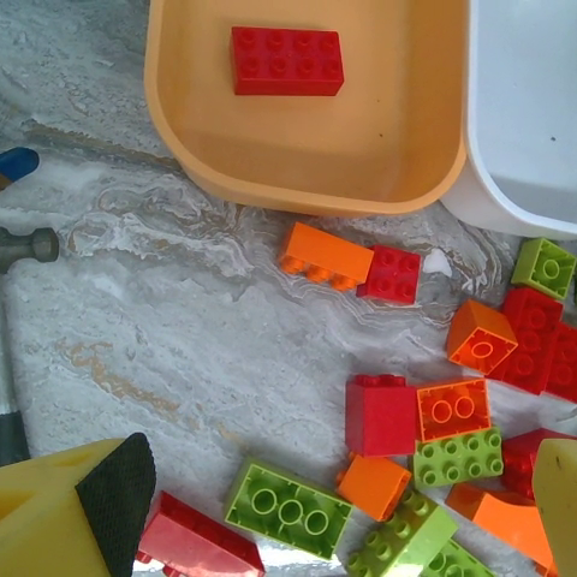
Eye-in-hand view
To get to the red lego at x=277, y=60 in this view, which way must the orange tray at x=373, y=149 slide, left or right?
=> left
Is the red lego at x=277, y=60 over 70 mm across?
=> No
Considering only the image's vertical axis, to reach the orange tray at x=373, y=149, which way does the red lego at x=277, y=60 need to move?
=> down
